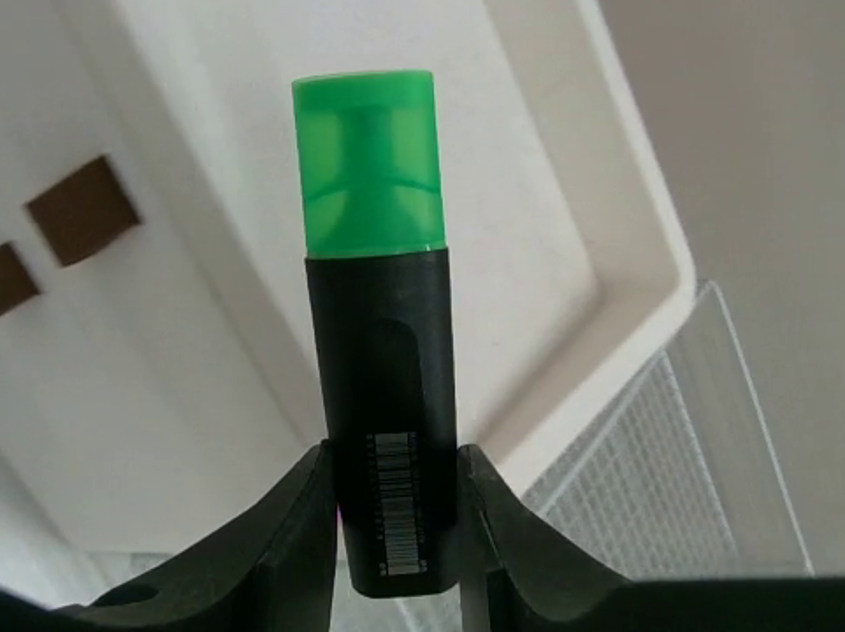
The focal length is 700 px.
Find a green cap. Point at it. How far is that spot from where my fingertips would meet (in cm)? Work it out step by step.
Where the fingertips would meet: at (399, 458), depth ≈ 14.9 cm
Green cap: at (369, 167), depth ≈ 11.9 cm
Forward = object depth − fingertip depth = 11.9 − 14.9 = -3.0 cm
Right of the fingertips ≈ -0.4 cm
Down from the fingertips ≈ -5.4 cm
Distance = √(forward² + right² + down²) = √((-3.0)² + (-0.4)² + (-5.4)²) = 6.2 cm
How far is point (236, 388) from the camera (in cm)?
19.8
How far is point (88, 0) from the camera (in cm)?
15.8
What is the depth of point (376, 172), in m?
0.120
